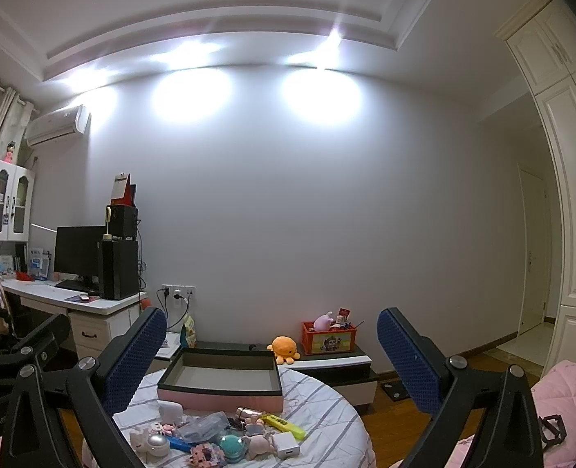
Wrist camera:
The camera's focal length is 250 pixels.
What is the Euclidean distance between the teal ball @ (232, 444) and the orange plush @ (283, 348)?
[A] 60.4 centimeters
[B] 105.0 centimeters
B
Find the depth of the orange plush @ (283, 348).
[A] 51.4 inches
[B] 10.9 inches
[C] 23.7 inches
A
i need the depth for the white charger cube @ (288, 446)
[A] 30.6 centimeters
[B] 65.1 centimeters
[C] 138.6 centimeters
A
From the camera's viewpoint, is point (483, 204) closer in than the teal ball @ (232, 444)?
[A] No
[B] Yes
A
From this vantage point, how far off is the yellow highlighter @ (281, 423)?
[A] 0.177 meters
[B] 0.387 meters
B
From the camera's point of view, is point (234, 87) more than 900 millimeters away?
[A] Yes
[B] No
A
